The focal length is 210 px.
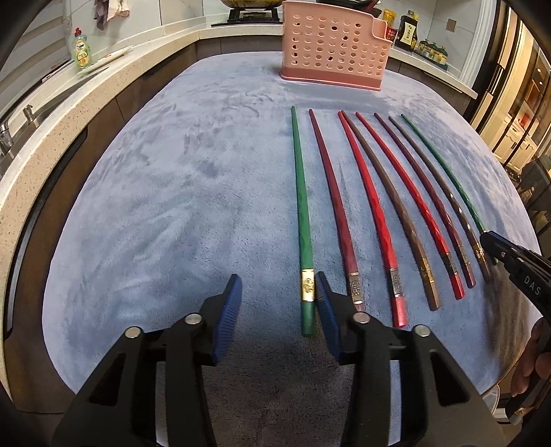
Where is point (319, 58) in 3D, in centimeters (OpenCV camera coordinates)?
(6.8, -26.3, 25.7)

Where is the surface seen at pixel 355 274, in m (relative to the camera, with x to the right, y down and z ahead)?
(0.049, 0.032, 0.122)

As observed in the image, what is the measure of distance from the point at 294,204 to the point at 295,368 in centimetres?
11.0

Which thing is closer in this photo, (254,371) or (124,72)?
(254,371)

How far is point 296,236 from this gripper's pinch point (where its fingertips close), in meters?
0.031

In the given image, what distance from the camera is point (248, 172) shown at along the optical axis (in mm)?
168

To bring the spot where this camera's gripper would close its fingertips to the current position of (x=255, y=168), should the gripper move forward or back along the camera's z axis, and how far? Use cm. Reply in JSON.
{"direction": "forward", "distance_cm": 4.1}

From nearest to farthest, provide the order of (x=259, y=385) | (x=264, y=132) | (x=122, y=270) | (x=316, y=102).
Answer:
(x=259, y=385)
(x=122, y=270)
(x=264, y=132)
(x=316, y=102)

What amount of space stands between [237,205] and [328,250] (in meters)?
0.071

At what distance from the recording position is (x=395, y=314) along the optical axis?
0.108m

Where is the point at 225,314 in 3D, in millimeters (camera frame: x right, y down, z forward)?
(-22, 39, 83)

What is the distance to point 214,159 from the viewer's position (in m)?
0.177

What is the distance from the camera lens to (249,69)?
32.2cm

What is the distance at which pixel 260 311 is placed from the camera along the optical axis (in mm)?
113

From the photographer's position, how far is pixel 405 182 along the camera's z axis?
16.9 cm

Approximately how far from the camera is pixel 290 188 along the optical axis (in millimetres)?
161

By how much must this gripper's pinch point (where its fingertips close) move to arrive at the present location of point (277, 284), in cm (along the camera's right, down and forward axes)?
(0.1, 0.1, -0.9)

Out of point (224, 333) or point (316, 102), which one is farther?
point (316, 102)

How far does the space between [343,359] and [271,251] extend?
0.082 meters

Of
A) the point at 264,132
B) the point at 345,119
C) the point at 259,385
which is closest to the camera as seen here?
the point at 259,385

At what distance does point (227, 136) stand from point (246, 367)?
0.640 ft

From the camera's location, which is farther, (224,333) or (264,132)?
(264,132)

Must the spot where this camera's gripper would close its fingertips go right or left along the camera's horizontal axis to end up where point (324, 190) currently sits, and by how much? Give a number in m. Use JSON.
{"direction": "right", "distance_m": 0.038}

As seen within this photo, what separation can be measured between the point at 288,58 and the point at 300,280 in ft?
1.081

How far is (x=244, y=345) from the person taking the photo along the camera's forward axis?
0.102 metres

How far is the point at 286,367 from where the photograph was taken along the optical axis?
0.315 feet

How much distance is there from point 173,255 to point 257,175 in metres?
0.090
